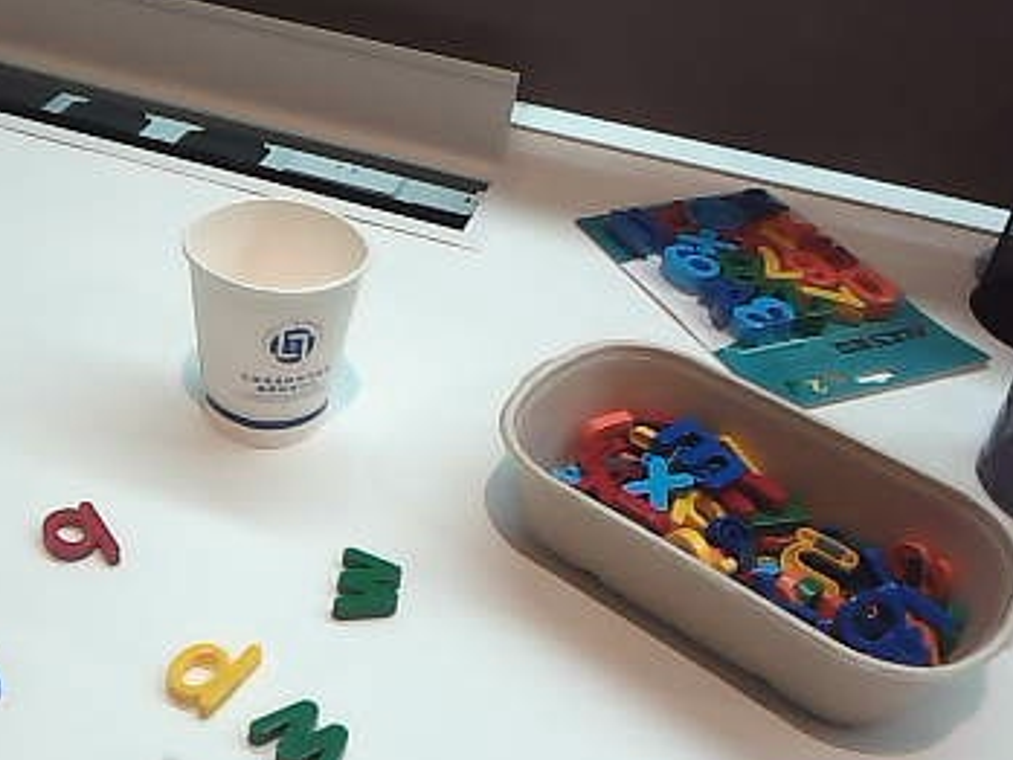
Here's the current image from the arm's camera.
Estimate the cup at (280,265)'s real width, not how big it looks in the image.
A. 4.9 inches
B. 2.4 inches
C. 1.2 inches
B
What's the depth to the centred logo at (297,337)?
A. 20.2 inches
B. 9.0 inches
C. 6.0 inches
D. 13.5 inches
A
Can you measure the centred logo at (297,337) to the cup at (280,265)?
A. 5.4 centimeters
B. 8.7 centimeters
A
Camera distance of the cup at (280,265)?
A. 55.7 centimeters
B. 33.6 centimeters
A
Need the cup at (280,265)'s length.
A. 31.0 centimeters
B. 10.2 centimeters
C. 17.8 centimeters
B
